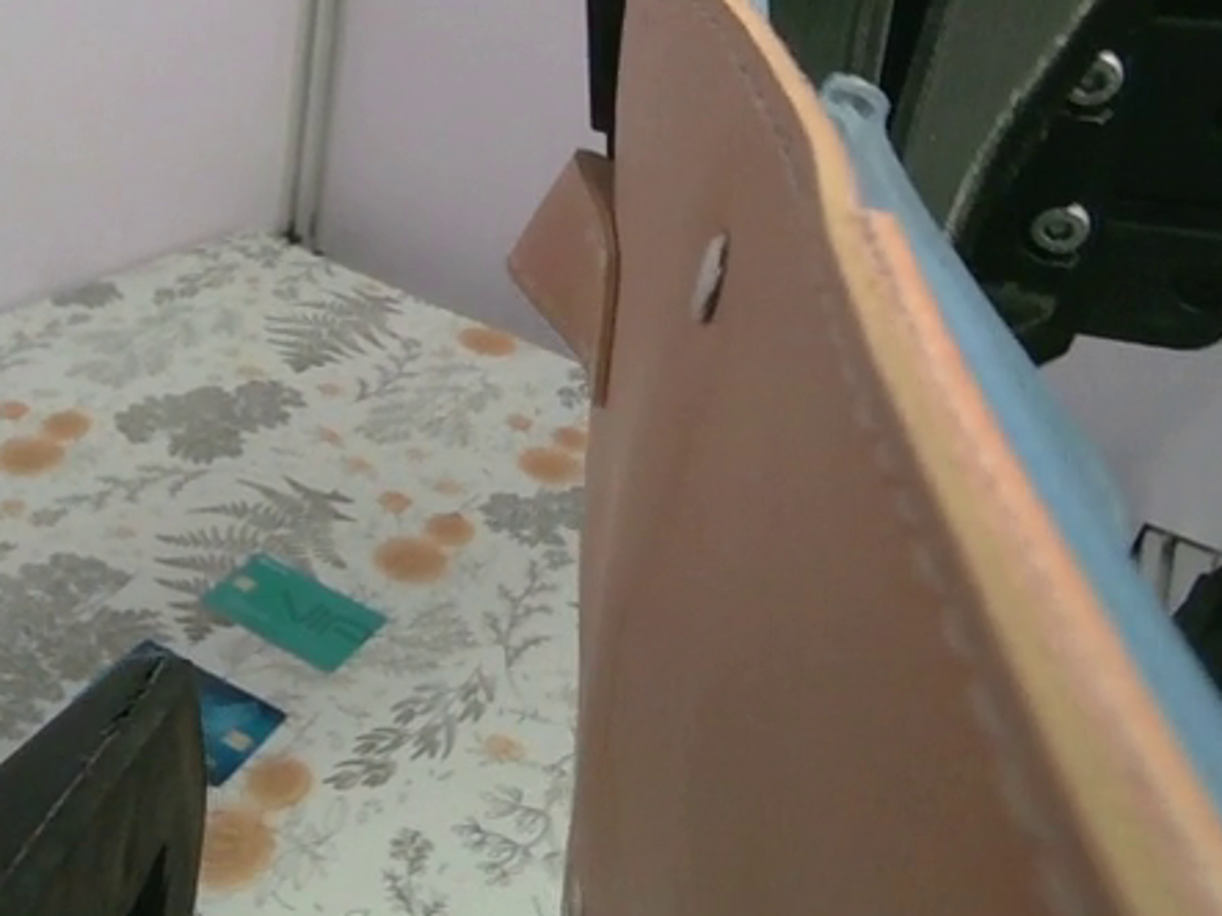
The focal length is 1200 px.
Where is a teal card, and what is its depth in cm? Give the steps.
Position in the image: (271, 600)
Edges: (226, 577), (359, 646)
Size in the image = √((359 - 226)² + (646 - 577)²) = 150 px
True size ≈ 8.2 cm
Distance = focal length × true size / size in the image = 1200 × 8.2 / 150 = 65.6 cm
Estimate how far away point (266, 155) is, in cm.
106.6
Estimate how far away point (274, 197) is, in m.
1.10
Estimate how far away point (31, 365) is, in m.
0.81
